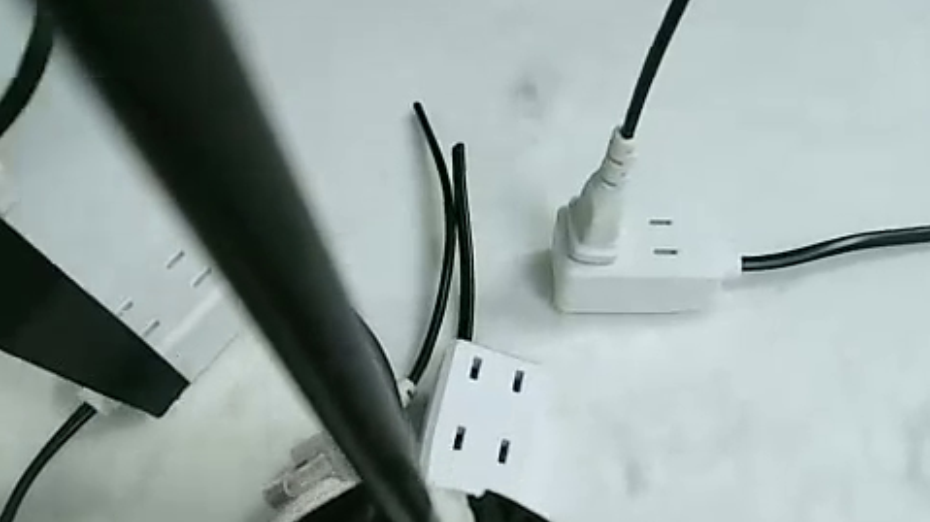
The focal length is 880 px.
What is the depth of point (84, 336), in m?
0.209
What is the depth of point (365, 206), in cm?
30.4
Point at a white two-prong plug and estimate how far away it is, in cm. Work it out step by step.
Pixel: (622, 261)
Edges: (559, 309), (663, 215)
Apparent size = √((663 - 559)² + (309 - 215)²) = 140 px
Physical size ≈ 4.3 cm
Depth = focal length · physical size / apparent size = 880 · 4.3 / 140 = 27.0 cm
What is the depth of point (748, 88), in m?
0.328
